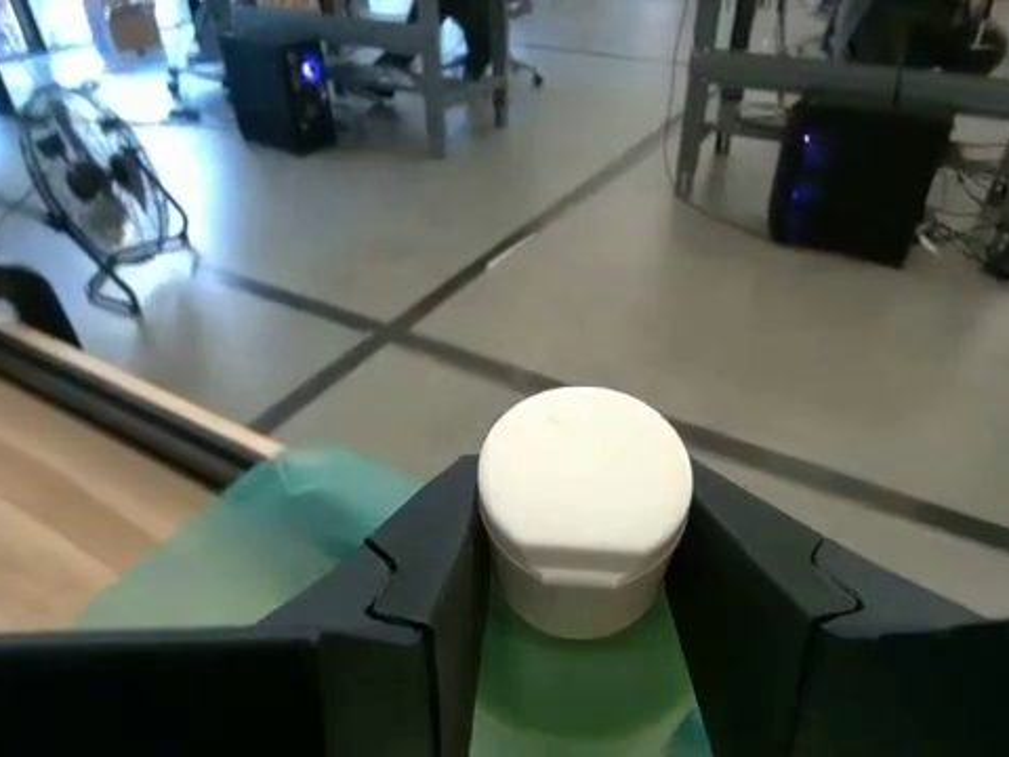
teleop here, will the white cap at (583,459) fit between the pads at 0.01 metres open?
no
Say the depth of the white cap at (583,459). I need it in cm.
8.9 centimetres
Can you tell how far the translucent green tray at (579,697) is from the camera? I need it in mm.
95 millimetres
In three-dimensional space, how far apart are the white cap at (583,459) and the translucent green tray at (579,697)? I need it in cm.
3.5 centimetres
